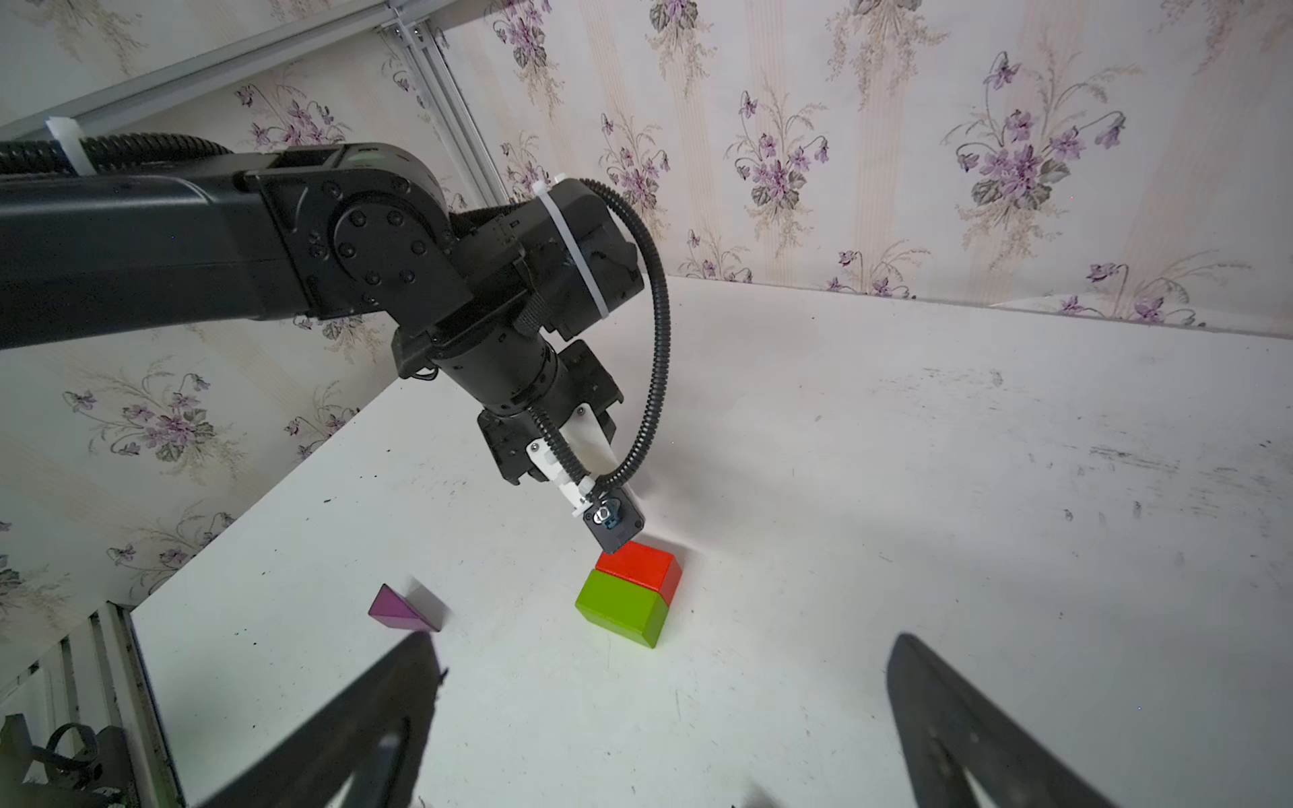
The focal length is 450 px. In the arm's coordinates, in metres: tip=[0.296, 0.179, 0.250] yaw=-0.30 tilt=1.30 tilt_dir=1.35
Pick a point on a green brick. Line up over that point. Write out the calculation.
Green brick: pixel (617, 604)
Spot straight below the gripper: below the picture
Offset right in the picture ≈ -0.089 m
Offset up in the picture ≈ 0.117 m
Picture right, in the arm's axes = (cos(yaw), sin(yaw)) = (cos(-0.30), sin(-0.30)) = (0.955, -0.296)
Picture up, in the arm's axes = (-sin(yaw), cos(yaw)) = (0.296, 0.955)
Move = offset right × picture right + offset up × picture up = -0.089 × (0.955, -0.296) + 0.117 × (0.296, 0.955) = (-0.050, 0.138) m
Goal = tip + move = (0.296, 0.179) + (-0.050, 0.138) = (0.246, 0.317) m
Distance to move = √((-0.050)² + 0.138²) = 0.147 m
Lined up before moving (within 0.02 m)? 0.147 ≥ 0.02, so no
